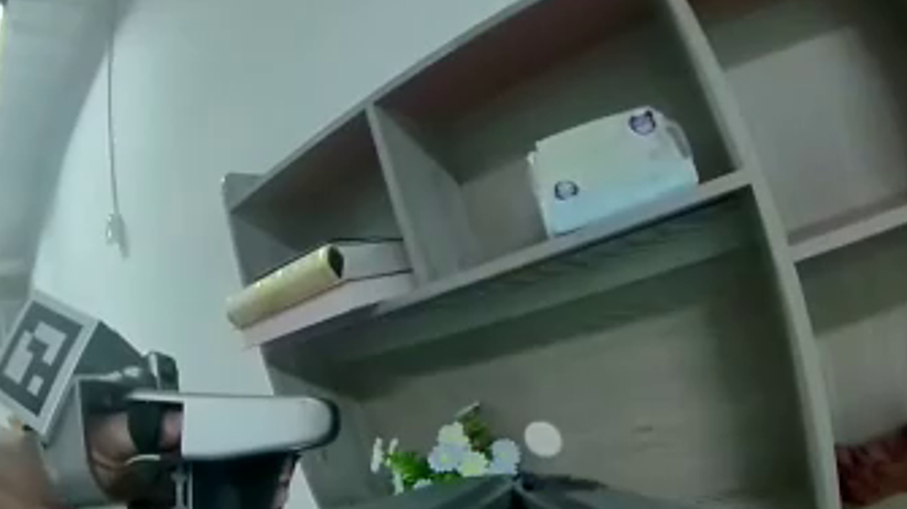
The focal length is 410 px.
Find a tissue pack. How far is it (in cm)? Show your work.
Position in the image: (613, 169)
Edges: (535, 192), (686, 140)
Size in pixels = √((686 - 535)² + (192 - 140)²) = 160 px
Actual size ≈ 14.0 cm
Depth = focal length × actual size / size in pixels = 410 × 14.0 / 160 = 35.9 cm
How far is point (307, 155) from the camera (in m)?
0.46
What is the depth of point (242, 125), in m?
0.74
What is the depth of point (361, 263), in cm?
43.8
